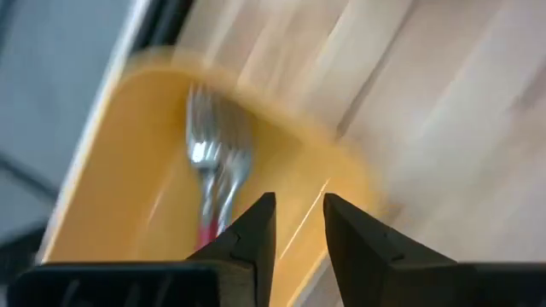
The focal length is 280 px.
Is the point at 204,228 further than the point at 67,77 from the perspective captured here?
No

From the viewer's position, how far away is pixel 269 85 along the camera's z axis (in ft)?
0.653

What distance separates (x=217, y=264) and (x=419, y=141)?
194mm

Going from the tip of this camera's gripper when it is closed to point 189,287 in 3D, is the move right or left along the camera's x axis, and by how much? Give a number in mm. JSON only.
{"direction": "left", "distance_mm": 21}

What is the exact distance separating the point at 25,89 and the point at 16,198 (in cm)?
49.7

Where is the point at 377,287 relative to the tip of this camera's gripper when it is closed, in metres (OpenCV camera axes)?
(0.013, 0.011, -0.047)

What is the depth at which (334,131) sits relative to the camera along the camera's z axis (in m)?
0.200

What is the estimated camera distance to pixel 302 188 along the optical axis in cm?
20.7

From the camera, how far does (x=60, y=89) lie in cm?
111.4

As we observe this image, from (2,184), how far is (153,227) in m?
1.515

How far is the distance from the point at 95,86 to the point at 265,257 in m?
1.284

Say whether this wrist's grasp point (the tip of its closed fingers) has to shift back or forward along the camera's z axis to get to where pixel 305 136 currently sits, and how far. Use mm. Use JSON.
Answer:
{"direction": "forward", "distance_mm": 92}

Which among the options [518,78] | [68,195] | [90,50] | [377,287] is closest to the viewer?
[377,287]

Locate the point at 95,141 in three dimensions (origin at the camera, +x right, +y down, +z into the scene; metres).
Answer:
(-0.090, -0.008, 0.138)

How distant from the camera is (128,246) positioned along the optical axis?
0.224 meters

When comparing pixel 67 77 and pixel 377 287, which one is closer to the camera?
pixel 377 287

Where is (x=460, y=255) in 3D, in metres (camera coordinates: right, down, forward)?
(0.139, 0.075, 0.205)

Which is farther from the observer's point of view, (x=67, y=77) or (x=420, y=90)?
(x=67, y=77)

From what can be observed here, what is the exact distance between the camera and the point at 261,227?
0.244ft

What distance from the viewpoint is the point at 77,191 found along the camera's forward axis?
143 millimetres

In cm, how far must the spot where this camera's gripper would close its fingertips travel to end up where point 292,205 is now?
10.2

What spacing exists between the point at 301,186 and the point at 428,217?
9.7 centimetres

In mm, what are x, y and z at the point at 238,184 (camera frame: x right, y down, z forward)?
(-27, 21, 202)

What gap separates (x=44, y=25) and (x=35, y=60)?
0.148 m

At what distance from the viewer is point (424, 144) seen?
19.4 cm

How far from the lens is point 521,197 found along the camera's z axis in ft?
0.633

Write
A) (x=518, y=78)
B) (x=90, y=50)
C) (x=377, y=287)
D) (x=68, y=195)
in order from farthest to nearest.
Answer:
(x=90, y=50), (x=518, y=78), (x=68, y=195), (x=377, y=287)
